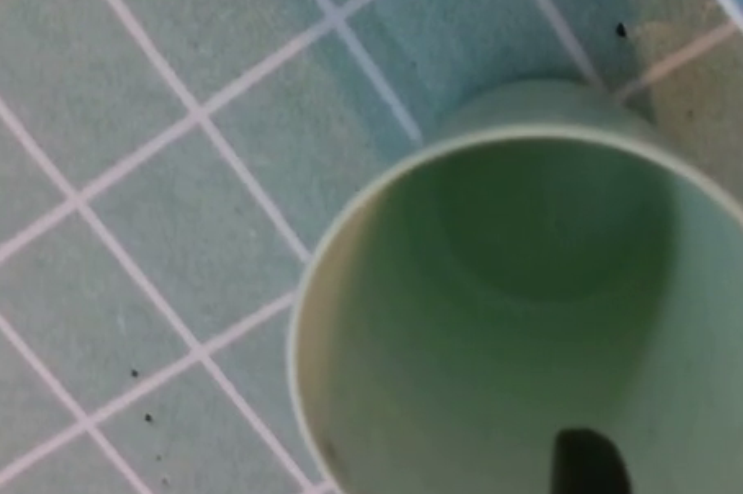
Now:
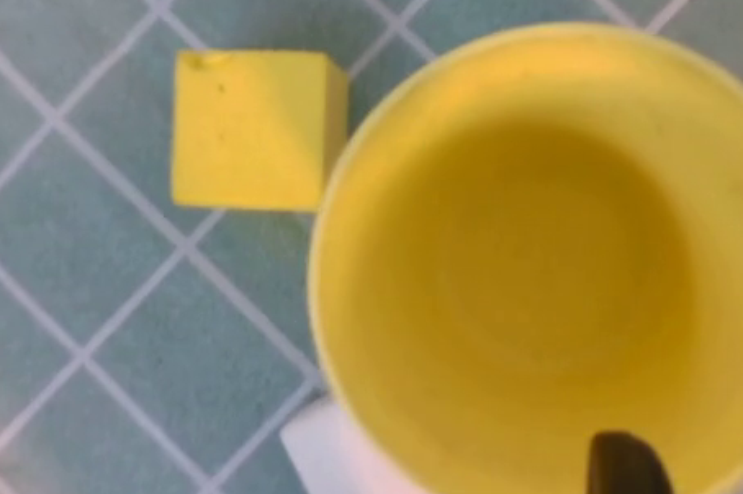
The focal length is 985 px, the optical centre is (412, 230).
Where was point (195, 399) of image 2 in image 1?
out of view
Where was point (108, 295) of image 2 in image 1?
out of view
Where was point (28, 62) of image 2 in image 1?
out of view
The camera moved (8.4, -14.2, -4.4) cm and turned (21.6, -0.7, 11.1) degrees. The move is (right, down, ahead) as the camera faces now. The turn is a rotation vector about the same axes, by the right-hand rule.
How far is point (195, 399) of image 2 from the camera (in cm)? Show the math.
In image 1: out of view, so can't triangulate
Estimated depth ≈ 23.4 cm
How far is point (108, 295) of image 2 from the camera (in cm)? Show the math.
In image 1: out of view, so can't triangulate
Estimated depth ≈ 23.6 cm
